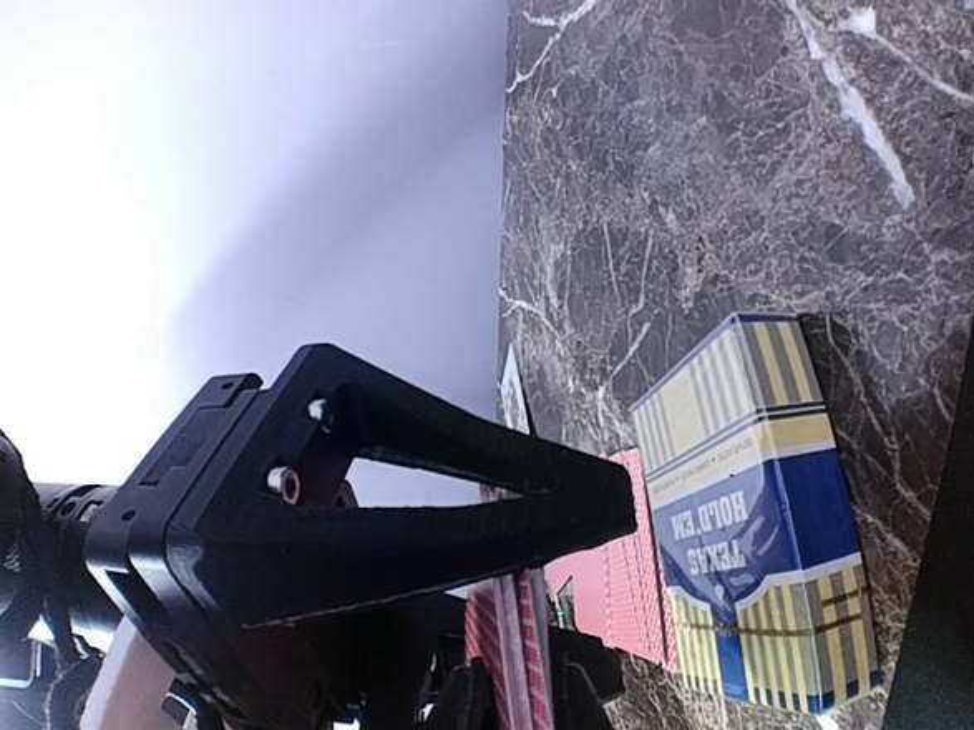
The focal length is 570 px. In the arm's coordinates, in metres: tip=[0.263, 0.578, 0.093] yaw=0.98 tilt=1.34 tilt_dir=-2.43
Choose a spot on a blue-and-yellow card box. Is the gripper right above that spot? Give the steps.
Blue-and-yellow card box: pixel (754, 523)
Spot straight below the gripper: (781, 627)
Error right in the image ≈ -0.014 m
Error up in the image ≈ 0.019 m
Image right, in the arm's axes = (cos(yaw), sin(yaw)) = (cos(0.98), sin(0.98)) = (0.557, 0.830)
Image up, in the arm's axes = (-sin(yaw), cos(yaw)) = (-0.830, 0.557)
Move = error right · image right + error up · image up = -0.014 · (0.557, 0.830) + 0.019 · (-0.830, 0.557) = (-0.024, -0.001) m
New position = tip + move = (0.263, 0.578) + (-0.024, -0.001) = (0.239, 0.577) m
Length of the move = √((-0.024)² + (-0.001)²) = 0.024 m
Lined up (within 0.02 m)? 0.024 ≥ 0.02, so no
